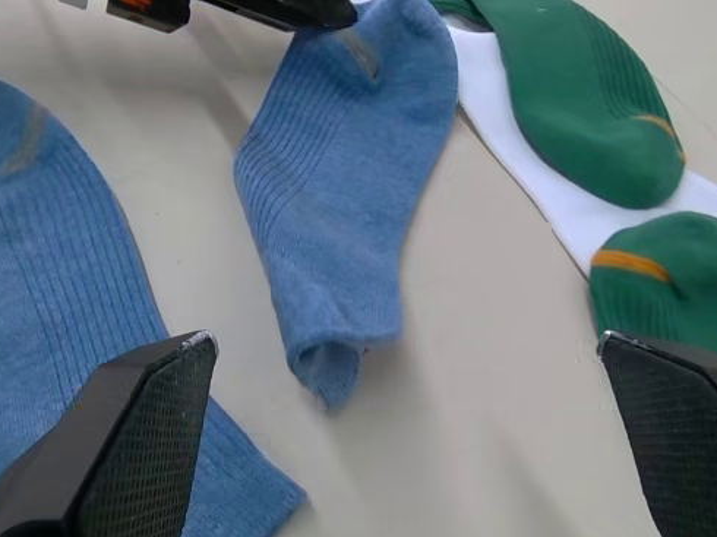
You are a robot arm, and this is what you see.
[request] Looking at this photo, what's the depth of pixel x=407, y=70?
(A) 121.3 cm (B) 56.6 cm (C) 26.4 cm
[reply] C
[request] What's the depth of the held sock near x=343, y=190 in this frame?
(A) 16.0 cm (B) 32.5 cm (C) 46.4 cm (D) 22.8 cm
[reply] D
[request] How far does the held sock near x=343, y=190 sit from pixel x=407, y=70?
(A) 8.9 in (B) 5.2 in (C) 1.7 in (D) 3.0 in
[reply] D
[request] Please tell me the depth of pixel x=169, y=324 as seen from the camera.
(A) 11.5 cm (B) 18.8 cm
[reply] B
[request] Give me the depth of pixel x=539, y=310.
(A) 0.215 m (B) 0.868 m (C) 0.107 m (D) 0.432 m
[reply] A
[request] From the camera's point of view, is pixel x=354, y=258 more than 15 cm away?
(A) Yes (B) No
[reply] A
